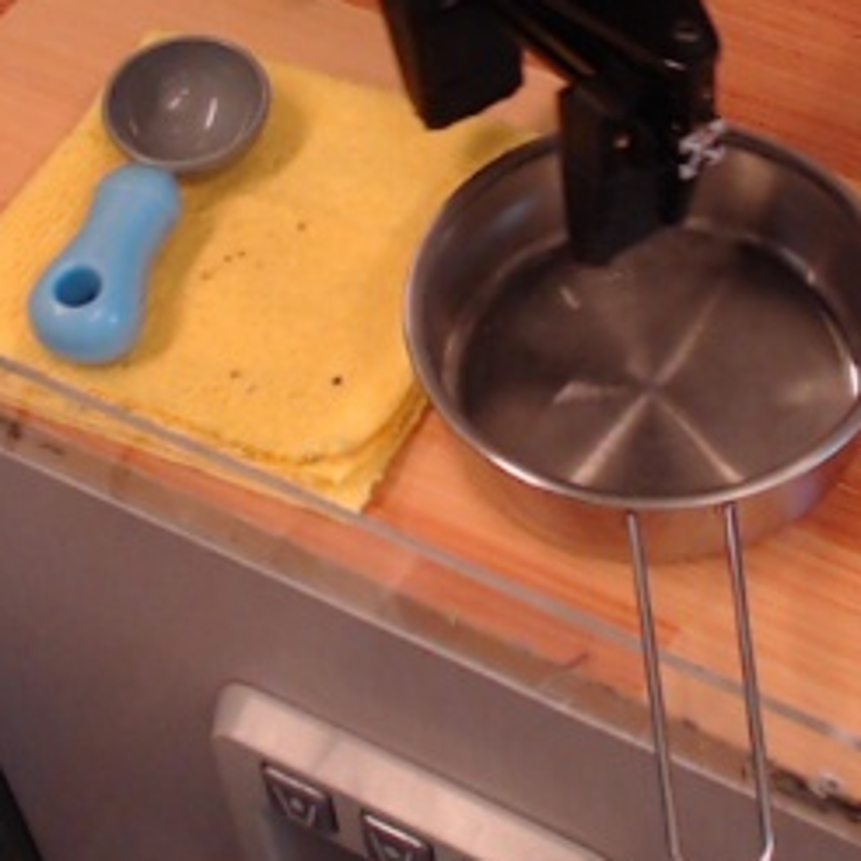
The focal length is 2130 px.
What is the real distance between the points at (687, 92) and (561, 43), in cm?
3.4
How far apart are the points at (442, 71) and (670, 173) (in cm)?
6.0
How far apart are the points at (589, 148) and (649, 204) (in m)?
0.034
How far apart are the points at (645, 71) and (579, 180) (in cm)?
3.0
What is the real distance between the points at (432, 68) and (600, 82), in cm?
7.0
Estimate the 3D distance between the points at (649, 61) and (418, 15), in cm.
7.0
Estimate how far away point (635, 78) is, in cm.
39.0
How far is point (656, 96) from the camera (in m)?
0.395
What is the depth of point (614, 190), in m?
0.403
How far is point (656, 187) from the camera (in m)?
0.426
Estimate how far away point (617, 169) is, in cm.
39.9
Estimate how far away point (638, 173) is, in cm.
42.0
